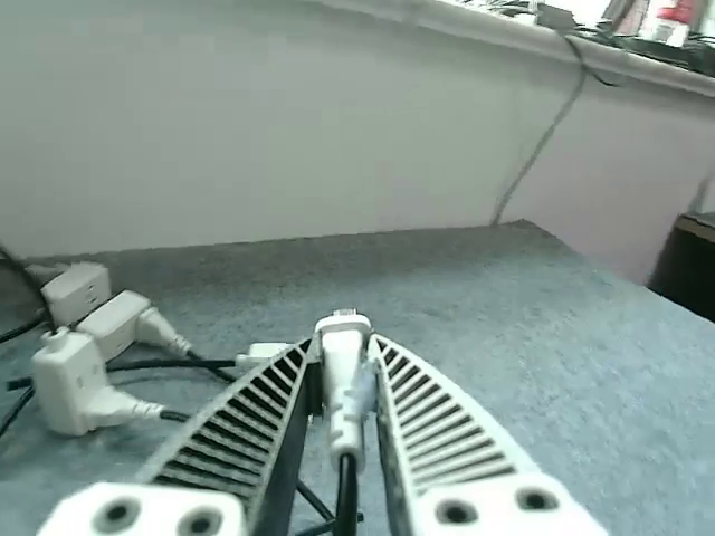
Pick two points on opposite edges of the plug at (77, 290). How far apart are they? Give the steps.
Actual size ≈ 4.9 cm
Edge pixels: (51, 310), (107, 269)
Size in pixels = √((107 - 51)² + (310 - 269)²) = 69 px
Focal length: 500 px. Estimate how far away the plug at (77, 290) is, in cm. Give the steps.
Depth = focal length × actual size / size in pixels = 500 × 4.9 / 69 = 35.5 cm
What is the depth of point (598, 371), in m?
0.422
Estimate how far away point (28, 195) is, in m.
0.395
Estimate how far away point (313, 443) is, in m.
0.291
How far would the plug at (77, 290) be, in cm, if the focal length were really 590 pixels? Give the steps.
Depth = focal length × actual size / size in pixels = 590 × 4.9 / 69 = 41.9 cm
